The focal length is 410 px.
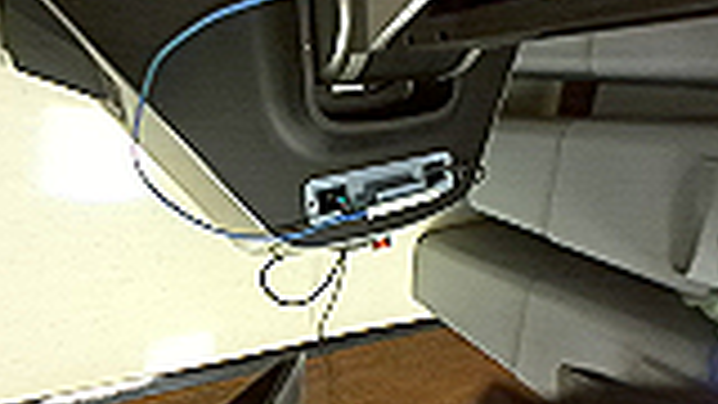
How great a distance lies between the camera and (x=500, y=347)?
2.793 feet

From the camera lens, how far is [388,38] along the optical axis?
0.32m

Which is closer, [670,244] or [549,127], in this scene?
[670,244]

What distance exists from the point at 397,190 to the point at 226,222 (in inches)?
8.07

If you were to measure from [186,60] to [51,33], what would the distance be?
10.2 centimetres

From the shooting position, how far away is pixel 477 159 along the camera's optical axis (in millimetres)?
590

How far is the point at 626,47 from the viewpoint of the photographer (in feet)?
2.10

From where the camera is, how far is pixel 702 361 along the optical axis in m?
0.57

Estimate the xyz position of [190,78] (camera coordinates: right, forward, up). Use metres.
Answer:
(-0.148, 0.359, 0.109)

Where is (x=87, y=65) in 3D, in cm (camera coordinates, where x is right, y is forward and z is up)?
(-24.4, 36.9, 12.4)

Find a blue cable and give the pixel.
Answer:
(150, 78)

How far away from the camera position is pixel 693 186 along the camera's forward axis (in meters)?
0.56

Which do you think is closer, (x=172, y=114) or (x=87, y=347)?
(x=172, y=114)

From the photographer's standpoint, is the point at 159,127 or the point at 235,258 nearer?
the point at 159,127

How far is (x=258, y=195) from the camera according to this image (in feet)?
1.33

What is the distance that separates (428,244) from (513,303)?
0.26m

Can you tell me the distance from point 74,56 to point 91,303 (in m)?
0.48

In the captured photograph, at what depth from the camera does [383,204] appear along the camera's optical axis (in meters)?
0.46
